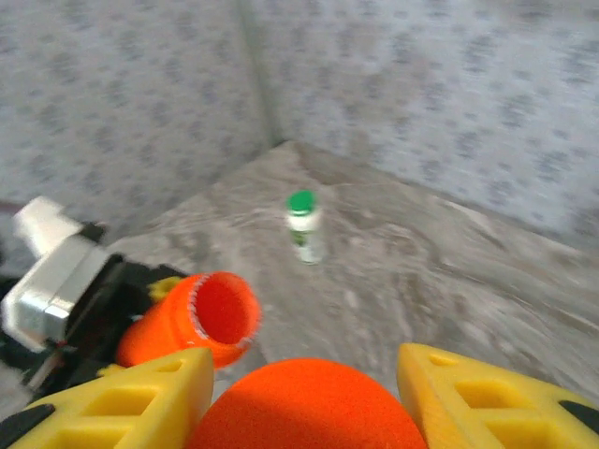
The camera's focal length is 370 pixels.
[request] Could you work out the distance between the spot at (54,103) and the round orange cap at pixel (309,407)?
[reply] About 28.2 inches
[request] Give me the depth of the round orange cap at pixel (309,407).
[reply] About 2.7 inches
[request] The spot at (149,151) to the spot at (145,293), how far?
[reply] About 22.5 inches
